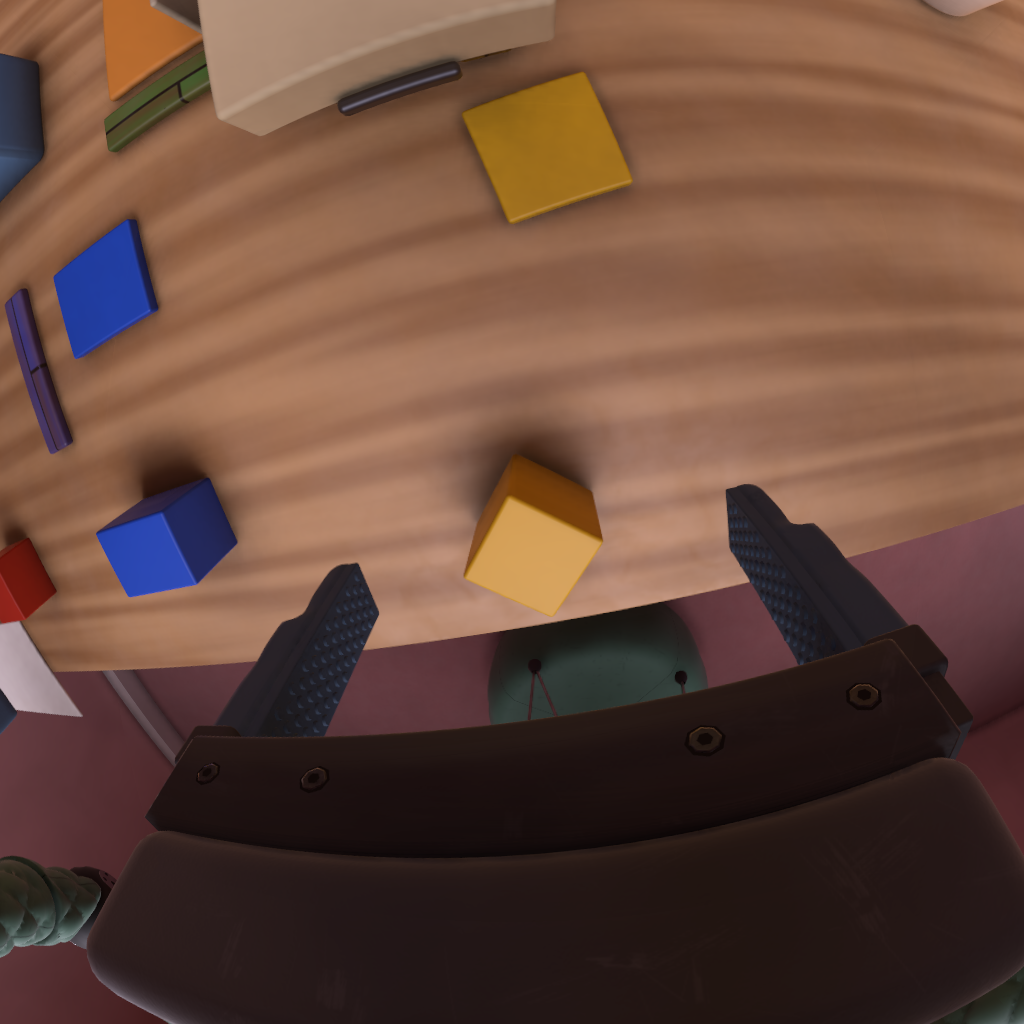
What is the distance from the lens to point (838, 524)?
0.290m

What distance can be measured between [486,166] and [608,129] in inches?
2.45

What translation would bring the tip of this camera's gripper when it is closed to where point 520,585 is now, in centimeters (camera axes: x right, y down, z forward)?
(-0.5, 2.2, 9.6)

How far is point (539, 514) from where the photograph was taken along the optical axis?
0.232m

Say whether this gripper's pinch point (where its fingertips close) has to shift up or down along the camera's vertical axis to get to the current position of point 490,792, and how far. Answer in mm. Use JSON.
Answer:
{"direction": "down", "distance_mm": 19}

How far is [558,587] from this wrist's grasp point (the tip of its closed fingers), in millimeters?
99

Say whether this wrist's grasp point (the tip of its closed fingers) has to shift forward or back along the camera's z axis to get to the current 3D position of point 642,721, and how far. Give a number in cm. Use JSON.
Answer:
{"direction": "back", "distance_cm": 9.3}

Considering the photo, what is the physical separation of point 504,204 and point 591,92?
0.074 meters

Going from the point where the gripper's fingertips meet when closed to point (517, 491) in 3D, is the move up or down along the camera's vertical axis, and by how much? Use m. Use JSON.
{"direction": "up", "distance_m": 0.022}

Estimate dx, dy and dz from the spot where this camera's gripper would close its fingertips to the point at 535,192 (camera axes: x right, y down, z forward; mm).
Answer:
(2, -165, 65)

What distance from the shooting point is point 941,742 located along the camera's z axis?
0.130 ft

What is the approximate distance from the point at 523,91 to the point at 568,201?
63mm

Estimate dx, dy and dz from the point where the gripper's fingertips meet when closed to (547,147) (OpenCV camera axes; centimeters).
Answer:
(0.8, -18.7, 5.4)

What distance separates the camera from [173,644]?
1.205 ft

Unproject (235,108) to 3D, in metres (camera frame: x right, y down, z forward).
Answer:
(-0.109, -0.159, 0.142)

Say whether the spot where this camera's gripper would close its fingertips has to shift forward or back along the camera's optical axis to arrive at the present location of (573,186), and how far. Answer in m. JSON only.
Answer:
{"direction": "forward", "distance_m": 0.062}

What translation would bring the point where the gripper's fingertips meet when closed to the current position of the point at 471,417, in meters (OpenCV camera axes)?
(-0.030, -0.064, 0.124)

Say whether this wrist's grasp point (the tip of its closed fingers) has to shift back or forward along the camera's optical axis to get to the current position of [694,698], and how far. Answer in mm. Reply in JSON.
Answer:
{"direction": "back", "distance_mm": 92}

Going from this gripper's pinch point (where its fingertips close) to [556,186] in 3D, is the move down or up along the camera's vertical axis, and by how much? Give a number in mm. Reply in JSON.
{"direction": "up", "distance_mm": 168}

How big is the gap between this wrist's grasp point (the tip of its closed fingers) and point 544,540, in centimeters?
8.6
